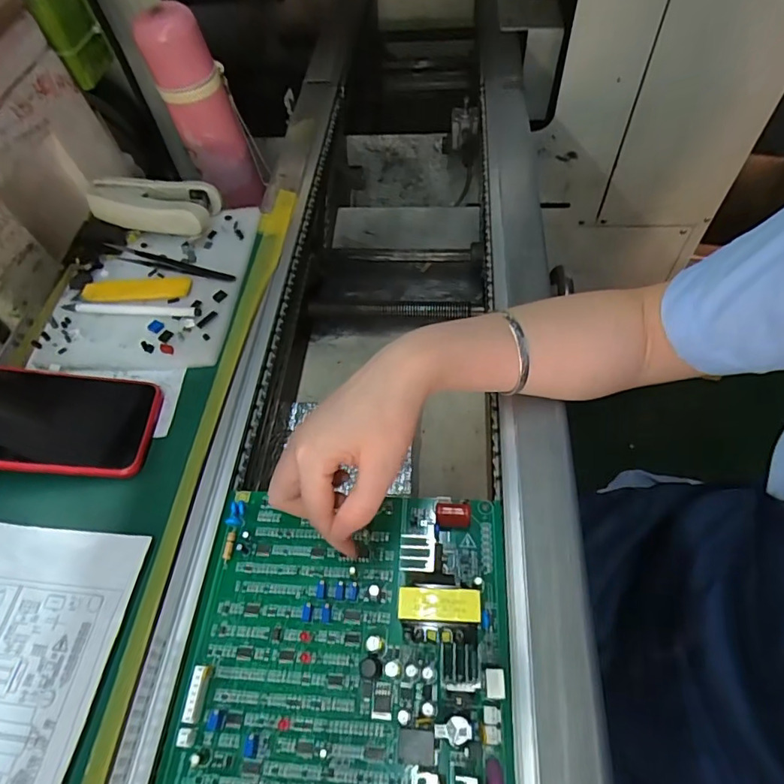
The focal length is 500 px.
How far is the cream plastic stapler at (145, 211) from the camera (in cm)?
46.8
